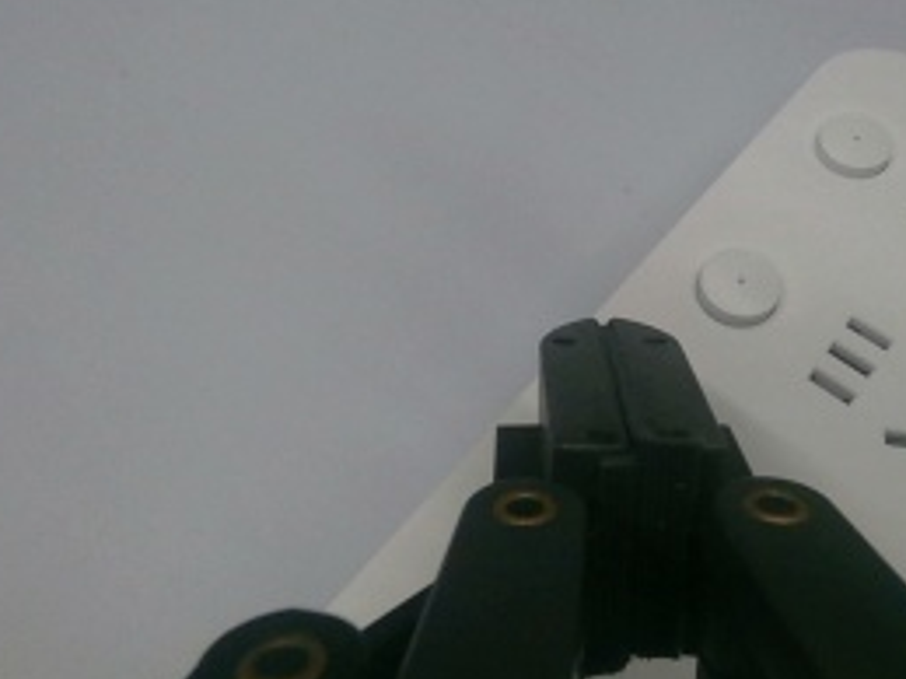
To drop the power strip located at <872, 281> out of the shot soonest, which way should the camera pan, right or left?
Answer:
left
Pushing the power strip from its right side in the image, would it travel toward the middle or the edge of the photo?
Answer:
the middle
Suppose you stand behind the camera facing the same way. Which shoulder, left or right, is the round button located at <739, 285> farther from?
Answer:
left
